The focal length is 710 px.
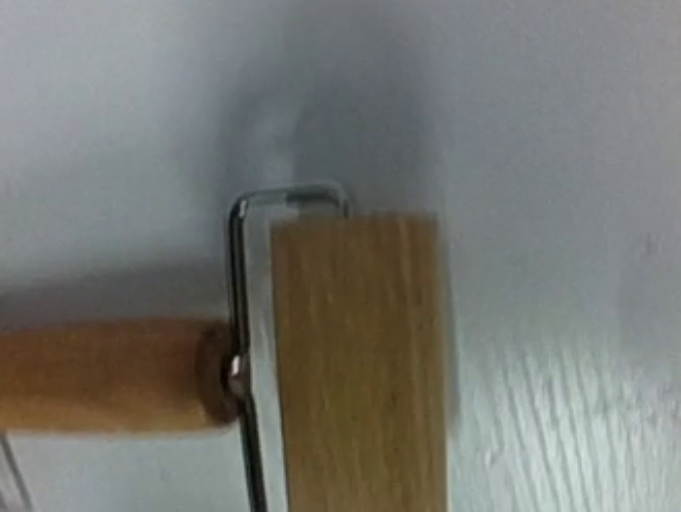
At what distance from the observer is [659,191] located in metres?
0.121

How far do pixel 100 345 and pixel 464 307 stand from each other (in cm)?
7.4

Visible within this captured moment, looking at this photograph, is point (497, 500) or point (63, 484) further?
point (63, 484)

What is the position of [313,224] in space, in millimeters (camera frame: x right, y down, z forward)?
(-4, -5, 118)

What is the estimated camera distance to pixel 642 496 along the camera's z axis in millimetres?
136

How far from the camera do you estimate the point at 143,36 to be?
0.143 meters

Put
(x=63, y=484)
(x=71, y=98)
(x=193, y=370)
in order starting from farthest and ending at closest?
(x=63, y=484)
(x=71, y=98)
(x=193, y=370)

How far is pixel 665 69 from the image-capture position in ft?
0.379

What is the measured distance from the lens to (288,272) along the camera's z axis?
119 mm

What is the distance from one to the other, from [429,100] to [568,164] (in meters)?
0.028

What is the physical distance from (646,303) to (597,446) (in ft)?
0.106

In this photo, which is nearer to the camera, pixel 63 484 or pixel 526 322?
pixel 526 322

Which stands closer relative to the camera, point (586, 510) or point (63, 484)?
point (586, 510)

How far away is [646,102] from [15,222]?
0.472 feet

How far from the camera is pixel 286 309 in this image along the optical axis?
119 mm

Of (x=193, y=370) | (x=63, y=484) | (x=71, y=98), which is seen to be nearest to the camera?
(x=193, y=370)

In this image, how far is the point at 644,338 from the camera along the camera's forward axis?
128mm

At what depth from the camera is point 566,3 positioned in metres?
0.118

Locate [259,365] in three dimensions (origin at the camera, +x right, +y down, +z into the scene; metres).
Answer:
(-0.016, 0.022, 0.141)

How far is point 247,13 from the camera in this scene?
0.136 m

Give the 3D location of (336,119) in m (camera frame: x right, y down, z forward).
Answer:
(-0.001, -0.026, 0.136)

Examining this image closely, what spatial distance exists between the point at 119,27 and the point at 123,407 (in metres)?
0.079

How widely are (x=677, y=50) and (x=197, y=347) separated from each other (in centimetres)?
10.3
